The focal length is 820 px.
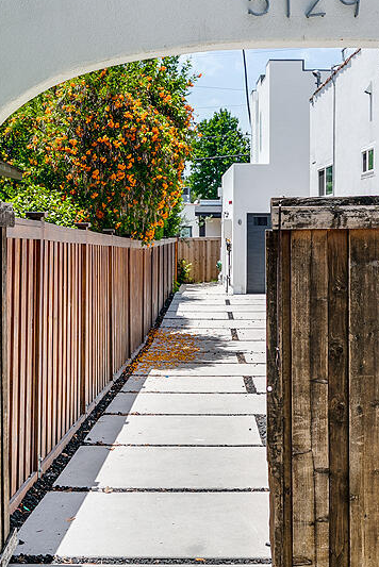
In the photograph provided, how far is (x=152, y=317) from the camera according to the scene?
1752cm

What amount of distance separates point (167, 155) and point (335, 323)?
30.8 ft

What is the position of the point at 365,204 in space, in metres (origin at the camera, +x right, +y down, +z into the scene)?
(0.78, -0.35, 3.69)

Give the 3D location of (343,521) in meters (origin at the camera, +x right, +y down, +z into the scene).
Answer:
(0.70, 1.08, 3.82)

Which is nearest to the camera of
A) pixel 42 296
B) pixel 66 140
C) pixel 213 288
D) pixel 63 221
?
pixel 42 296

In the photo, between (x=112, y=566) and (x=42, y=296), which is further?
(x=42, y=296)

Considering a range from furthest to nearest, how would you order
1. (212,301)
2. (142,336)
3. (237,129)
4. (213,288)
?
(237,129)
(213,288)
(212,301)
(142,336)

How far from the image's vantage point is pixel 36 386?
20.5 feet

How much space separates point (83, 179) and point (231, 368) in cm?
362

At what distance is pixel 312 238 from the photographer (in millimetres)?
3749

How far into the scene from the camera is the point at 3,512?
15.6ft

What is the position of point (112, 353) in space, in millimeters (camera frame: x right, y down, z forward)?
(-1020, 923, 10853)

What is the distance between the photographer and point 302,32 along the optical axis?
3509 mm

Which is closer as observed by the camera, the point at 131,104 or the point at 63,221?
the point at 63,221

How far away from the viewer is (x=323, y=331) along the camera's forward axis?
3789 mm

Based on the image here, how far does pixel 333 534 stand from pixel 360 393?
2.14 feet

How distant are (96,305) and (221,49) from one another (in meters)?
6.17

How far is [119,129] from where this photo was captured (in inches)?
485

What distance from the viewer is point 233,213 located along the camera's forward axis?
1060 inches

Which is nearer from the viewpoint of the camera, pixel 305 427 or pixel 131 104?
pixel 305 427

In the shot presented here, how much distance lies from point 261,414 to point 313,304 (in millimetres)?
5304

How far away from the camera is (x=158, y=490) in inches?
246

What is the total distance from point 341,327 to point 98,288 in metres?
6.18
